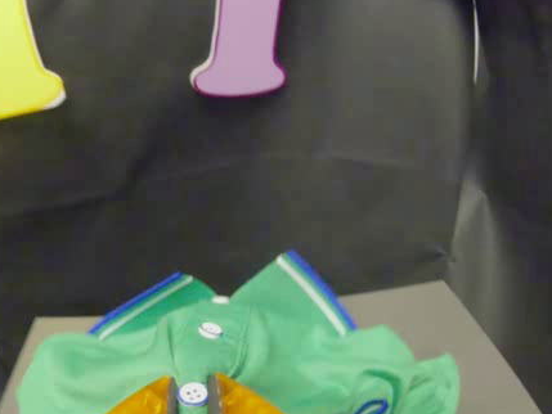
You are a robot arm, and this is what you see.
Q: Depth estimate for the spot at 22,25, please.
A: 16.6 inches.
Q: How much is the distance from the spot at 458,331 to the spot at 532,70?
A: 17.0 inches.
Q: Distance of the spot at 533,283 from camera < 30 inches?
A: Yes.
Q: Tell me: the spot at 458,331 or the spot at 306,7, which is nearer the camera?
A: The spot at 458,331.
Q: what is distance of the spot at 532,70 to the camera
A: 18.6 inches.
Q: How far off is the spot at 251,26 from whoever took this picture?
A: 20.4 inches.
